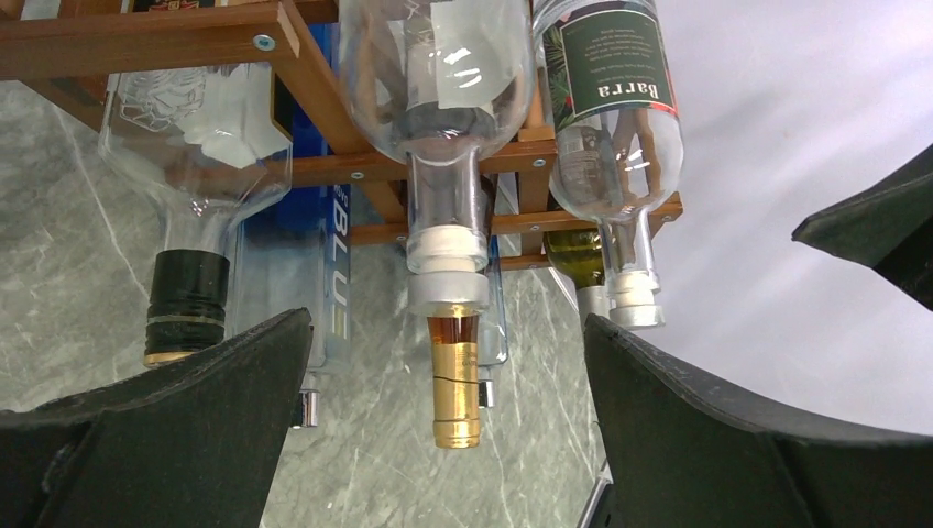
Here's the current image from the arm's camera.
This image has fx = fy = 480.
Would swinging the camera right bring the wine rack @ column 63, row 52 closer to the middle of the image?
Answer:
No
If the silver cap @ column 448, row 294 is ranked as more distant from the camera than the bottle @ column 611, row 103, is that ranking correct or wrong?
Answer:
Wrong
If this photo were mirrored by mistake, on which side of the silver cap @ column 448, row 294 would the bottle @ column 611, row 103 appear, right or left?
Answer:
Left
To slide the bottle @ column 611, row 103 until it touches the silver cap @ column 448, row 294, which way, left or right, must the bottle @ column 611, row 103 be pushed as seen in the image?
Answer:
Left
